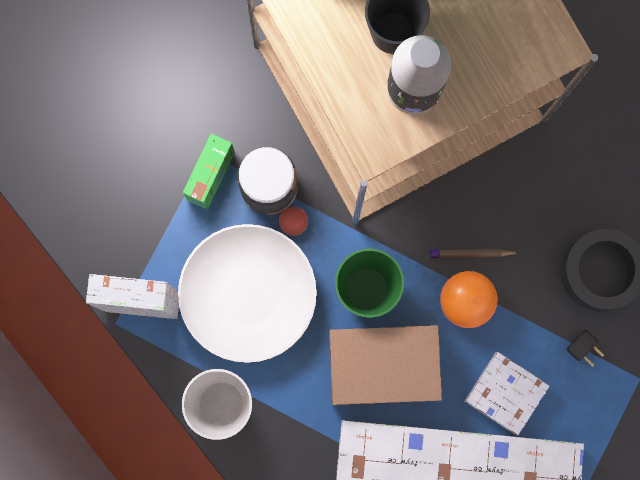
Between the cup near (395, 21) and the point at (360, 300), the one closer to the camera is the cup near (395, 21).
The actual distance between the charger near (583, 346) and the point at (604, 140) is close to 0.29 m.
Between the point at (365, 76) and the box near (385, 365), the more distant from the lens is the box near (385, 365).
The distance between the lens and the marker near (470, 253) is 2.00 m.
